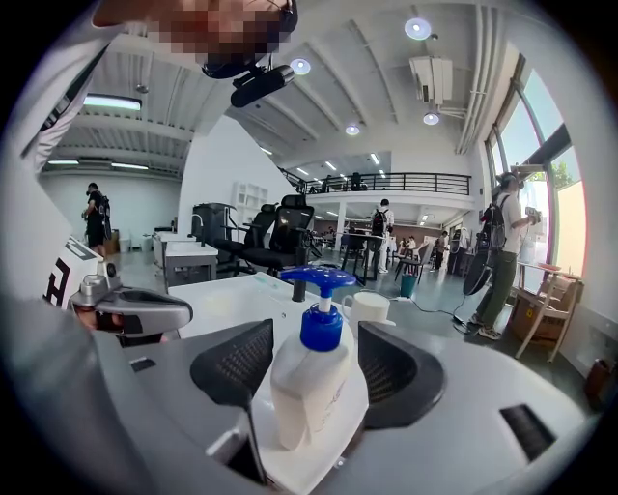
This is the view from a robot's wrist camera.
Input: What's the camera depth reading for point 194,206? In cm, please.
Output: 224
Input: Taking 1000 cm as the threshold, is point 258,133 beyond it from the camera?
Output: nope
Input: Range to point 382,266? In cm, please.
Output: 311
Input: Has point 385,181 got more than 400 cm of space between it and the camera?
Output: yep
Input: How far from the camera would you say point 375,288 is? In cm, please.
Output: 210
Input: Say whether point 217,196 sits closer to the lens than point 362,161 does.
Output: yep
